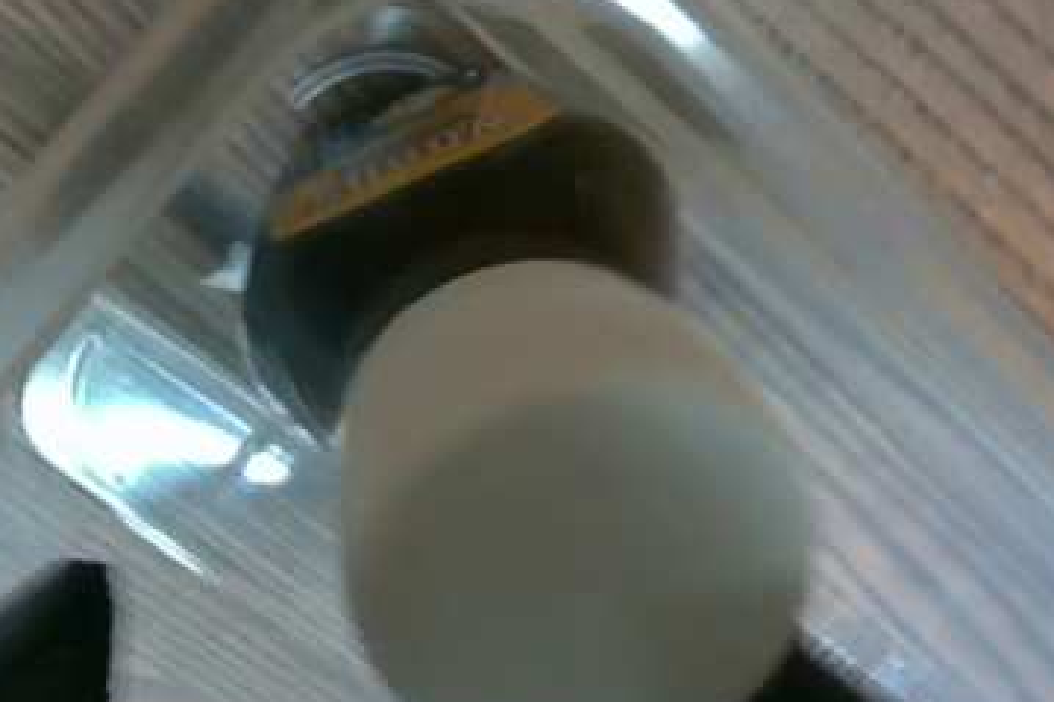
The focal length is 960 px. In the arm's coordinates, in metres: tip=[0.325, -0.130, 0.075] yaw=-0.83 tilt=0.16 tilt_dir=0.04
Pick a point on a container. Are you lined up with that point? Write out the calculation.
Container: pixel (1043, 597)
Going straight down, the gripper lands at: (340, 312)
Offset right in the image ≈ 0.156 m
Offset up in the image ≈ -0.071 m
Image right, in the arm's axes = (cos(yaw), sin(yaw)) = (cos(-0.83), sin(-0.83)) = (0.675, -0.738)
Image up, in the arm's axes = (-sin(yaw), cos(yaw)) = (0.738, 0.675)
Move = offset right * image right + offset up * image up = 0.156 * (0.675, -0.738) + (-0.071) * (0.738, 0.675) = (0.053, -0.163) m
Target = tip + move = (0.325, -0.130) + (0.053, -0.163) = (0.378, -0.293) m
Length of the move = sqrt(0.053^2 + (-0.163)^2) = 0.171 m
Lined up (within 0.02 m)? 0.171 >= 0.02, so no
